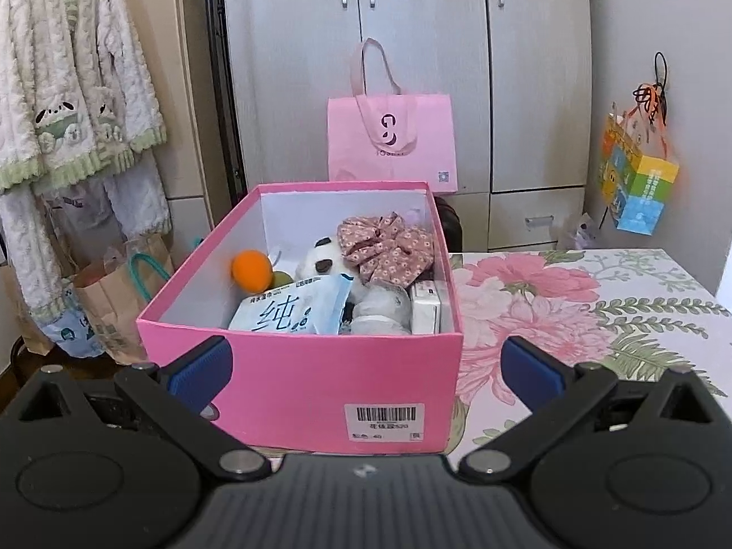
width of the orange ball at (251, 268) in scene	4.1 centimeters
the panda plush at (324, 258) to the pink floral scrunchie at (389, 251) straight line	6.4 centimeters
